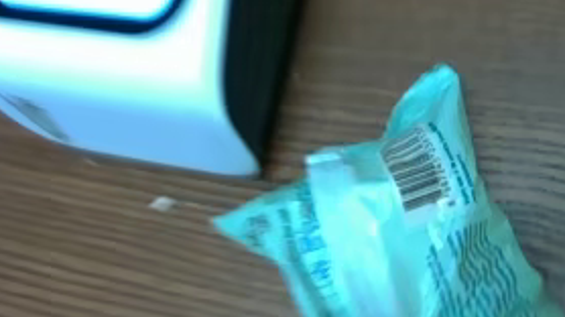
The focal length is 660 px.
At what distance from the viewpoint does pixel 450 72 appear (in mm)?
202

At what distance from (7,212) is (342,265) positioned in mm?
142

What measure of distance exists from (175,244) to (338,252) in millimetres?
76

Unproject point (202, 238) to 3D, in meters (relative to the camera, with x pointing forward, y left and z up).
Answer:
(0.226, 0.026, -0.027)

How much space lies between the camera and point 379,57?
221 millimetres

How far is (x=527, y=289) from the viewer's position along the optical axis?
0.17m

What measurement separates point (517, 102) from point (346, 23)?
0.07 meters

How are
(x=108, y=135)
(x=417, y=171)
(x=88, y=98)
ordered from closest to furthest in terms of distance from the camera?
1. (x=417, y=171)
2. (x=88, y=98)
3. (x=108, y=135)

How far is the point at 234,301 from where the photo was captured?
0.22 meters

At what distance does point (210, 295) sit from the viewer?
0.720 feet

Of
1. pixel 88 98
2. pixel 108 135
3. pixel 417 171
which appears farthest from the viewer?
pixel 108 135

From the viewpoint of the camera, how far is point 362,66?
22.2cm

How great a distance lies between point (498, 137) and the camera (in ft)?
0.66

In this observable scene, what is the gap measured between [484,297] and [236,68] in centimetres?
9.0

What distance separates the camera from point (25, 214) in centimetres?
25.0

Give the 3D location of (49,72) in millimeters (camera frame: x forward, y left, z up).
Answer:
(189, 62, 24)

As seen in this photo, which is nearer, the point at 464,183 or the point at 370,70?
the point at 464,183

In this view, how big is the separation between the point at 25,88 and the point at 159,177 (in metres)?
0.06

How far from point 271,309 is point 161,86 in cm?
8.0

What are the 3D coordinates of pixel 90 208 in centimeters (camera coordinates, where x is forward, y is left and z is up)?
(24.2, 6.6, -1.7)

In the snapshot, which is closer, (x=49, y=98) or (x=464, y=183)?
(x=464, y=183)

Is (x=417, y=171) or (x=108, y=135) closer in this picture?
(x=417, y=171)

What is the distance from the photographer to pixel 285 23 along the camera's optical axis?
22.5 cm
